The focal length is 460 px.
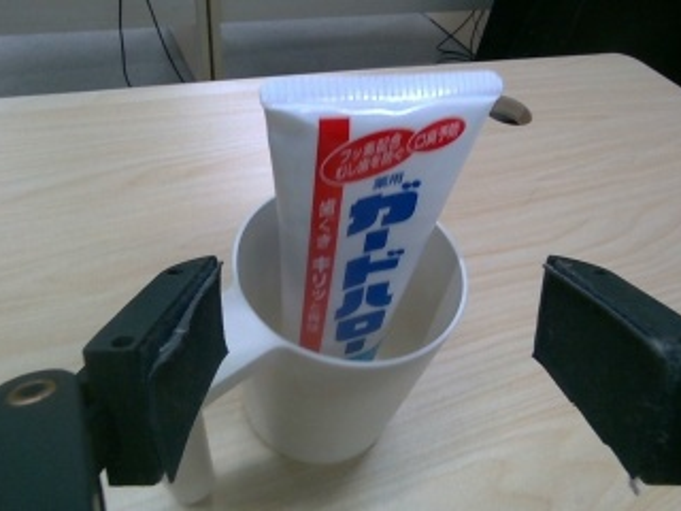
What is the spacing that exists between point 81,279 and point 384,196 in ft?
0.623

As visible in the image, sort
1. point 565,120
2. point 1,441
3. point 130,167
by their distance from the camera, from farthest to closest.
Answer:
1. point 565,120
2. point 130,167
3. point 1,441

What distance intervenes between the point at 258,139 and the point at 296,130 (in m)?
0.244

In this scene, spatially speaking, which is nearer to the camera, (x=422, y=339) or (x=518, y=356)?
(x=422, y=339)

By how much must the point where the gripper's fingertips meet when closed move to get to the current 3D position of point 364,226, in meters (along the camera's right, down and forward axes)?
(-0.002, -0.015, 0.013)

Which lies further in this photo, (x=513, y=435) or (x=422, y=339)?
(x=513, y=435)

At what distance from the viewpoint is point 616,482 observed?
8.33 inches

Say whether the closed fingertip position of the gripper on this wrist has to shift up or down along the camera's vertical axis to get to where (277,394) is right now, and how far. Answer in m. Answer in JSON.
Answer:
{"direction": "down", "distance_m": 0.038}

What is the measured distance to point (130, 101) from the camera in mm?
343

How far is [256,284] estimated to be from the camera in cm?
16.6

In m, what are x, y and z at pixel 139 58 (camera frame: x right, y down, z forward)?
(-0.532, -0.520, 1.208)

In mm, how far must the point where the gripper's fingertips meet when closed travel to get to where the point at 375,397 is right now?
47

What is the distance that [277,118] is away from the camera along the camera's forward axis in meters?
0.101

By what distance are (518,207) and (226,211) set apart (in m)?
0.201

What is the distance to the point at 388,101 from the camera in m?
0.106

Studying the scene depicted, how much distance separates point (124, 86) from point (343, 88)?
1.357 m

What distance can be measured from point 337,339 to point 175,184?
7.35 inches

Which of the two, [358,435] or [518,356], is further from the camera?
[518,356]

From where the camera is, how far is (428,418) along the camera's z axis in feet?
0.716

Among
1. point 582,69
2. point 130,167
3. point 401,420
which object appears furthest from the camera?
point 582,69

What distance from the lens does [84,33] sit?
1.129 m

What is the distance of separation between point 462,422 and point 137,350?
0.189m

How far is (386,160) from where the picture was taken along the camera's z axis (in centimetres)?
11.3

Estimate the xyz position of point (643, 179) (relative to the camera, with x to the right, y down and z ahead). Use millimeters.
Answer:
(247, -62, 376)

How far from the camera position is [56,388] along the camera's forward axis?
2.48 inches

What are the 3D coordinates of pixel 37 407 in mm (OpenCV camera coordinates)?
(-40, 20, 60)

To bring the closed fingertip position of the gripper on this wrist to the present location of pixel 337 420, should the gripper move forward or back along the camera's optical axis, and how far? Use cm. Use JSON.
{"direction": "forward", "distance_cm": 4.2}
